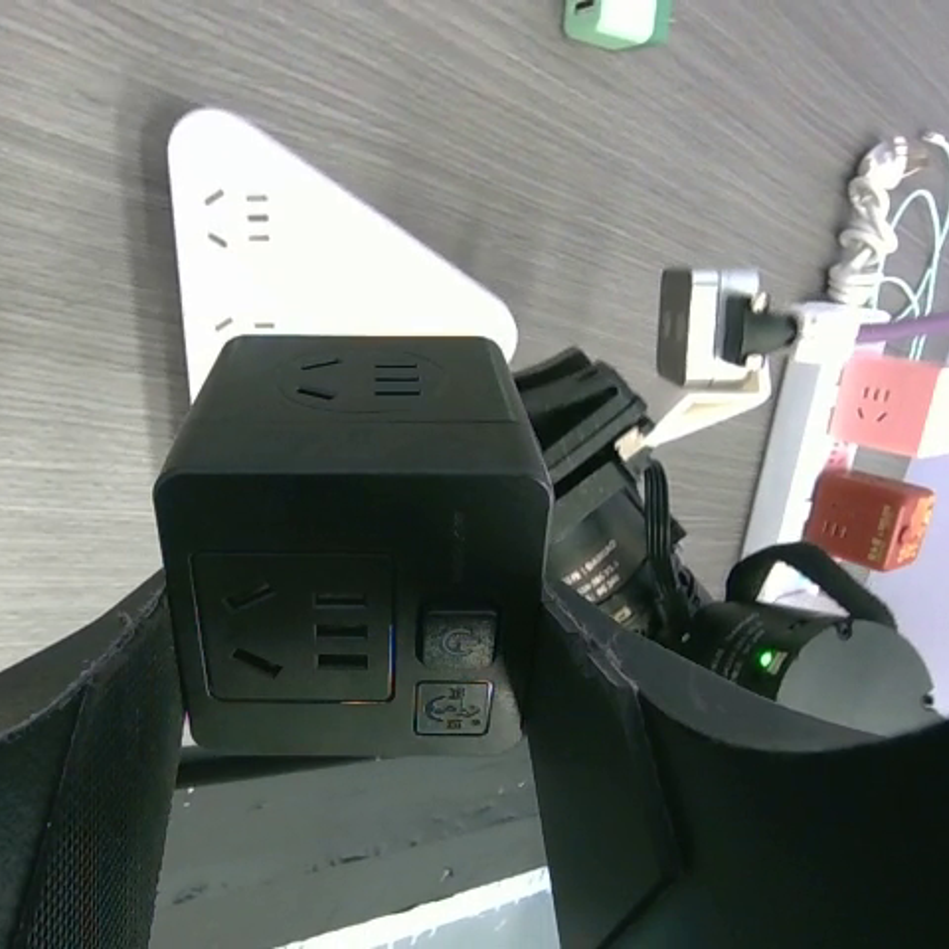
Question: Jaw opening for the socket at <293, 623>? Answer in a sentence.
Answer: Edge to edge, the socket at <293, 623> spans 2.9 cm.

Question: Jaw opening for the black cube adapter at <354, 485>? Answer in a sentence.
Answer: Edge to edge, the black cube adapter at <354, 485> spans 5.6 cm.

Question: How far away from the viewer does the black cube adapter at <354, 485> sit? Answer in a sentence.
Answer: The z-distance from the camera to the black cube adapter at <354, 485> is 10.9 cm.

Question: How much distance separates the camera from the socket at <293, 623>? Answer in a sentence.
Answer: The socket at <293, 623> has a depth from the camera of 12.0 cm.

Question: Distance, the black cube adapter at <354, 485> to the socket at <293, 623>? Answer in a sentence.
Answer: The segment joining the black cube adapter at <354, 485> and the socket at <293, 623> has a length of 2.6 cm.

